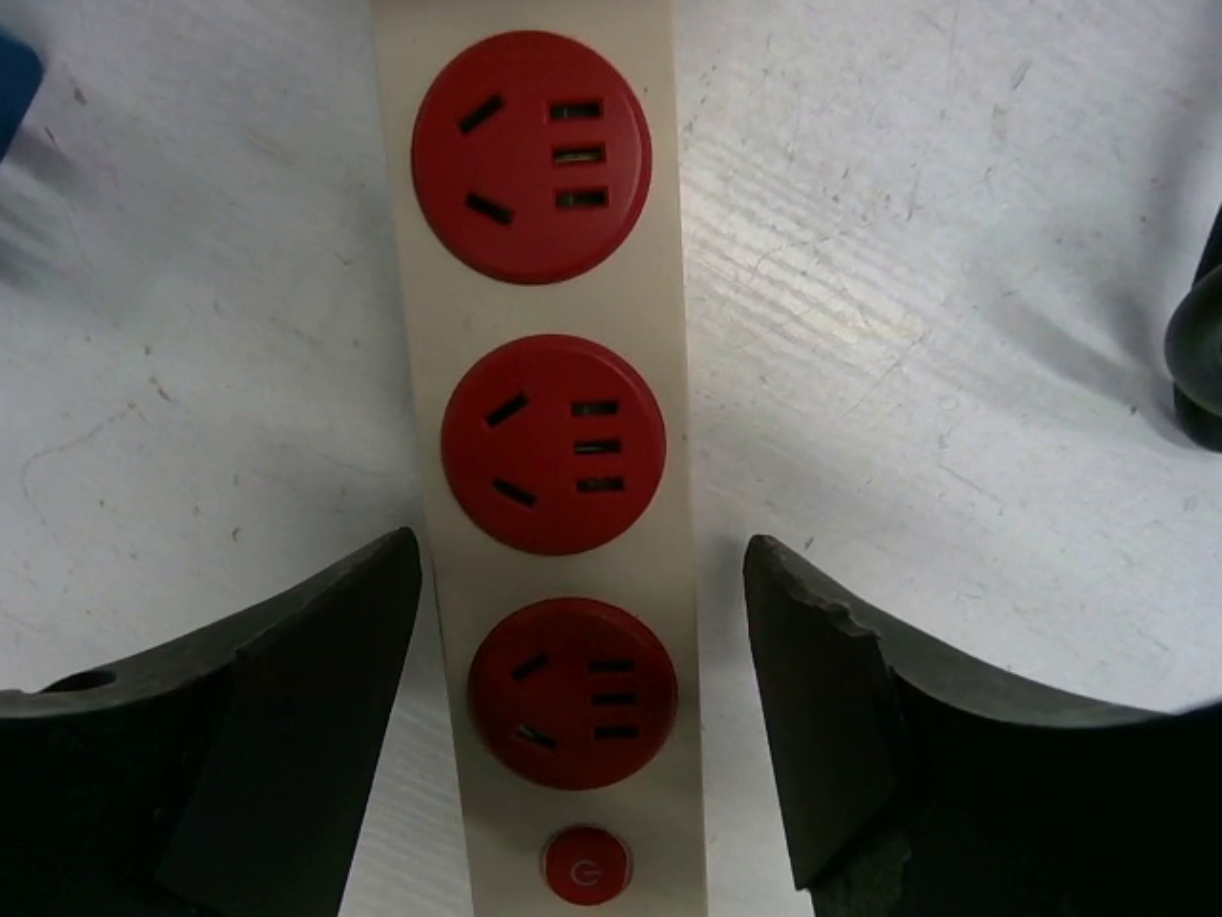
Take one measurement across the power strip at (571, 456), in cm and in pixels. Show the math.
Physical span ≈ 4.4 cm
Edge pixels: (420, 464), (687, 451)
Span in pixels = √((687 − 420)² + (464 − 451)²) = 267 px
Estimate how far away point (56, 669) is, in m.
0.167
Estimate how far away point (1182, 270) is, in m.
0.143
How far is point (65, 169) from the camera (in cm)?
14.3
